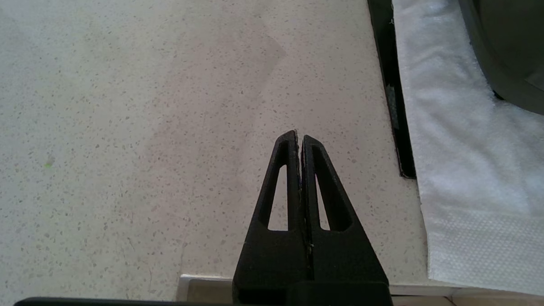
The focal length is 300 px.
**Question:** please estimate depth for point (23, 204)
Answer in meters.
**Answer:** 0.285

**Question:** What is the true 3D distance from point (198, 260) to point (105, 217) (meters)?
**Answer:** 0.103

**Question:** Point (486, 284) and point (417, 139): how much farther off is the second one (meters)?
**Answer:** 0.064

**Question:** Distance of point (417, 139) relative to point (486, 284) (meters)?
**Answer:** 0.148

**Question:** Could you estimate how far point (149, 251) is from the camera (meters)?
**Answer:** 0.264

